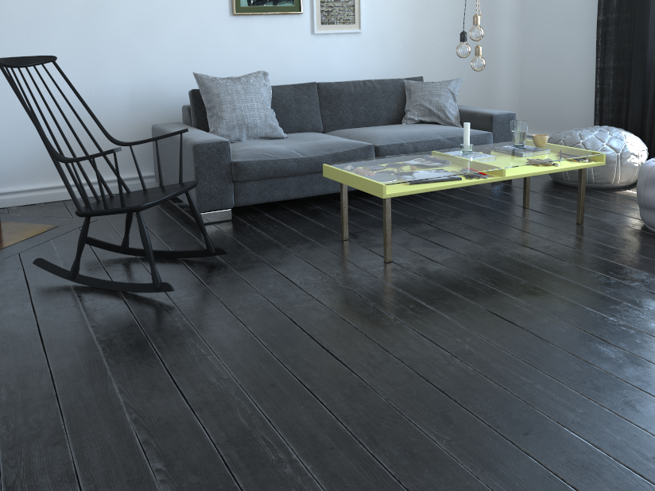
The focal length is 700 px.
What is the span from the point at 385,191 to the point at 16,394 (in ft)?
5.49

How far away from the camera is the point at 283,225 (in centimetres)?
401

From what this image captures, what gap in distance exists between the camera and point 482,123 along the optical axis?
16.2 ft

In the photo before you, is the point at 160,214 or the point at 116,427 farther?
the point at 160,214

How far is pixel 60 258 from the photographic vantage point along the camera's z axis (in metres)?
3.53

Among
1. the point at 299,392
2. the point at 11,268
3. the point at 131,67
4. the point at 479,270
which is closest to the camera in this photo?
the point at 299,392

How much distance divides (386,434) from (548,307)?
3.63 ft

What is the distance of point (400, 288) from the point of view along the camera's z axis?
3016 mm

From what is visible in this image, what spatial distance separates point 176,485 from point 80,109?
350 cm

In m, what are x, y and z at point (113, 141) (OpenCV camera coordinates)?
(-1.04, -0.50, 3.36)

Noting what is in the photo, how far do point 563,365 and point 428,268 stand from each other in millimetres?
1013

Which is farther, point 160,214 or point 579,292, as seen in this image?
point 160,214

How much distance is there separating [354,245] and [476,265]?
653mm

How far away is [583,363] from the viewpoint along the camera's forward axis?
2.33 meters

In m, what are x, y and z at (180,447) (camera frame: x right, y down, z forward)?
(-0.39, 0.54, 1.94)

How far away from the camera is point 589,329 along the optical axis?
8.44 ft

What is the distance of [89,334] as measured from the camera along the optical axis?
2.65 metres

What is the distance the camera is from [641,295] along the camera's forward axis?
2.87 meters

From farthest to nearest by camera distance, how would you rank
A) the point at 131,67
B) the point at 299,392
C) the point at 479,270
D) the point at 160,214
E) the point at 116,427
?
the point at 131,67
the point at 160,214
the point at 479,270
the point at 299,392
the point at 116,427

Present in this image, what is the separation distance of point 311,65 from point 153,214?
1830 millimetres

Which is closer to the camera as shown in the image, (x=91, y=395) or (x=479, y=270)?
(x=91, y=395)

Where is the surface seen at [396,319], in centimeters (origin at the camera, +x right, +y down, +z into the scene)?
(26, 28, 270)

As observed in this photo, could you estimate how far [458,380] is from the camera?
225 centimetres
